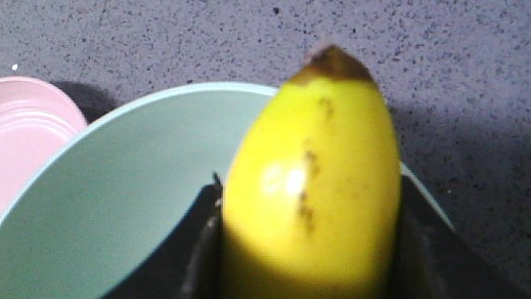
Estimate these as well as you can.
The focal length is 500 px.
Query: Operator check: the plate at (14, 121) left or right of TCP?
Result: left
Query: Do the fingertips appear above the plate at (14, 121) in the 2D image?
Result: no
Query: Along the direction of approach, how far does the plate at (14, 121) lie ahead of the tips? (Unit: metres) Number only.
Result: 0.220
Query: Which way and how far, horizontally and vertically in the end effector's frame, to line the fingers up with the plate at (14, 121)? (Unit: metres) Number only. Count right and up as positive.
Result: (-0.186, -0.078)
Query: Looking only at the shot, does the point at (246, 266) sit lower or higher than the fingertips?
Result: lower
